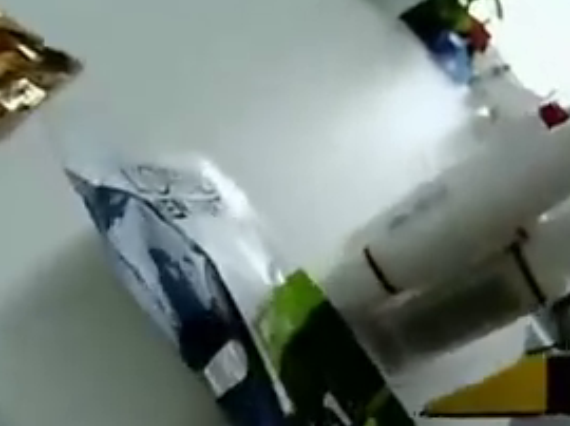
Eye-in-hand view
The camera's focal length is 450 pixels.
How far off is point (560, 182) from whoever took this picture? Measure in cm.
13 cm.

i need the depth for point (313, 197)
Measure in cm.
24 cm.

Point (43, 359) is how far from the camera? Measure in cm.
10 cm.

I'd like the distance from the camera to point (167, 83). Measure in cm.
21 cm.

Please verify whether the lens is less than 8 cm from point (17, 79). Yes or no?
No.

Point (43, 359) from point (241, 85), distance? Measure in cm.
20 cm.

